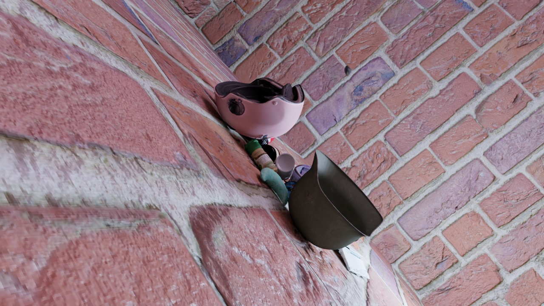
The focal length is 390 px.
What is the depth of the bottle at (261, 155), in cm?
104.9
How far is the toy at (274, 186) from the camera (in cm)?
96.5
